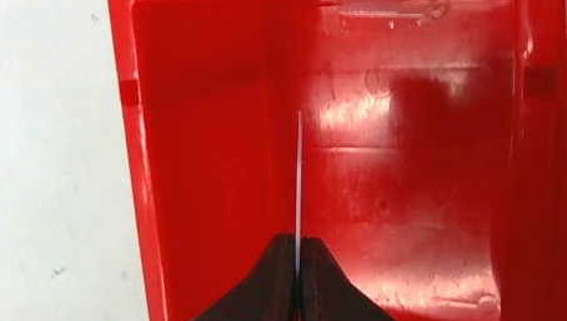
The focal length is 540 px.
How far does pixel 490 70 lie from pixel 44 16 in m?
0.20

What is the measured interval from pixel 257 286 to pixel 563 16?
82 mm

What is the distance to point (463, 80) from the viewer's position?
0.623 feet

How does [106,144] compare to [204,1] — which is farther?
[106,144]

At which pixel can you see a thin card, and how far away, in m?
[299,171], 0.218 m

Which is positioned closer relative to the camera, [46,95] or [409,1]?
[409,1]

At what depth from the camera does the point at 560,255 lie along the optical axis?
0.392 feet

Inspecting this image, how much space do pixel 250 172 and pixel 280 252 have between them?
3.29 inches

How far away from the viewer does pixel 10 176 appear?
301mm

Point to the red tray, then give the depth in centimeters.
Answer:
[212, 154], 18.3 centimeters

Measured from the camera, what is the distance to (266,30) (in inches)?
8.10

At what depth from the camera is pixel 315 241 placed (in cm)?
13.2

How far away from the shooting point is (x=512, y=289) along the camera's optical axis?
13.0 centimetres

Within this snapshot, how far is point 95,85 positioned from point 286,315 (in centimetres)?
20.2

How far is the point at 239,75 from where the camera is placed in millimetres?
193

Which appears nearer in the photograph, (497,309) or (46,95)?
(497,309)

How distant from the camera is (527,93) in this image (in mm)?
116

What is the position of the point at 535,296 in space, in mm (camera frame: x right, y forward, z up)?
(60, 125, -32)

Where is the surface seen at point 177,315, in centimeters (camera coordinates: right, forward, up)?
(-3.3, 17.3, -4.9)
